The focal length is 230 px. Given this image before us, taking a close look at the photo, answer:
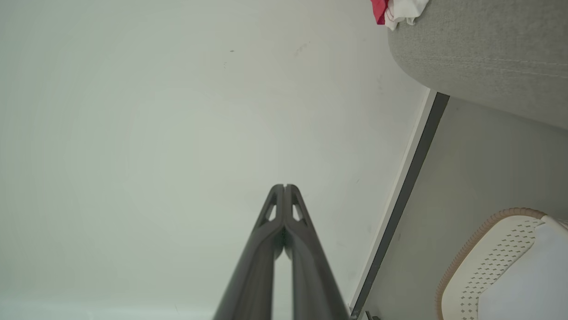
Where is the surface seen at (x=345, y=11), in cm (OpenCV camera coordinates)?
(14.2, -34.4, 53.8)

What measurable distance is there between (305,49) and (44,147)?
31.09 inches

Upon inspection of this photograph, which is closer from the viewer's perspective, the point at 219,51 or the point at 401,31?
the point at 401,31

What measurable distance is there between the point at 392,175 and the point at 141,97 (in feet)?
2.48

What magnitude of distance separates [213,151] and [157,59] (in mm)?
263

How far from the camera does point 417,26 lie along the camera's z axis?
26.0cm

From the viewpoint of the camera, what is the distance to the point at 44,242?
2.478 feet

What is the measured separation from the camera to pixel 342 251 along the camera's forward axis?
2.701 ft

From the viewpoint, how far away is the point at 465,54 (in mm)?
205

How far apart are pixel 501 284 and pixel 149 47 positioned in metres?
0.91

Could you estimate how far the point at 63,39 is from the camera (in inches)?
21.15

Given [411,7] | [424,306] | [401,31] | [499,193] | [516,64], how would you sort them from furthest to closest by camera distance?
1. [424,306]
2. [499,193]
3. [401,31]
4. [411,7]
5. [516,64]

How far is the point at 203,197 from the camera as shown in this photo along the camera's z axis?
718mm

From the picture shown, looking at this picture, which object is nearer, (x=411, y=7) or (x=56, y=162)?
(x=411, y=7)

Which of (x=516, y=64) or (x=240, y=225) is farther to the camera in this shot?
(x=240, y=225)

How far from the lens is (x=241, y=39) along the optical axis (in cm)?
55.3

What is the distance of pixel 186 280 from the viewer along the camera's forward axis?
854 mm

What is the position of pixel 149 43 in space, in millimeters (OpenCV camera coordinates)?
(-322, -279, 551)

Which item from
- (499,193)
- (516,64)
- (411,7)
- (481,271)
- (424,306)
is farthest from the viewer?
(424,306)

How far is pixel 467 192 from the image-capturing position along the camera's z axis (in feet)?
1.79

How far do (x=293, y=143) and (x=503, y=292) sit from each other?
56.3 cm

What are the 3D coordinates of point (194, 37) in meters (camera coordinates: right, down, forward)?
(-0.213, -0.290, 0.549)

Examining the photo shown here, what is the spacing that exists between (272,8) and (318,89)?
0.689 feet
